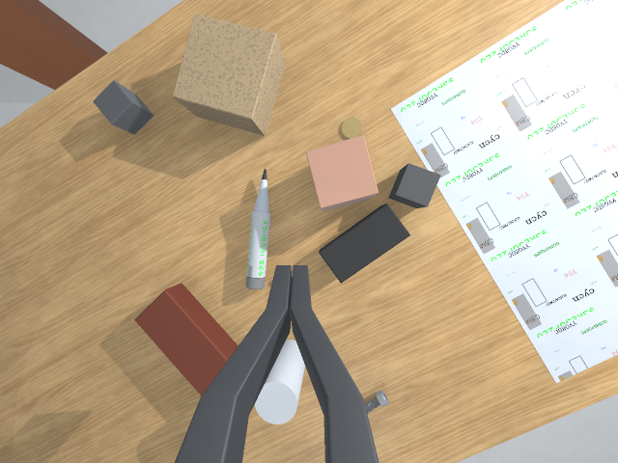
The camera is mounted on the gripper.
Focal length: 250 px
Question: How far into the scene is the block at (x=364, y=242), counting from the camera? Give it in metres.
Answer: 0.218 m.

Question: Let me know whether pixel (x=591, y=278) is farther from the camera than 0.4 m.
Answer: No.

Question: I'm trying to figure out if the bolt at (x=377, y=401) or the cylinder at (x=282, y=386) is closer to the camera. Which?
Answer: The cylinder.

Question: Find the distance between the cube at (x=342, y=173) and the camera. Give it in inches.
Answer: 7.9 in.

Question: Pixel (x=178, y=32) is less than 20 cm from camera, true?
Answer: No.

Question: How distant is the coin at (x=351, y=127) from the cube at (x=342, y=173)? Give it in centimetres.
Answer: 6.9 cm.

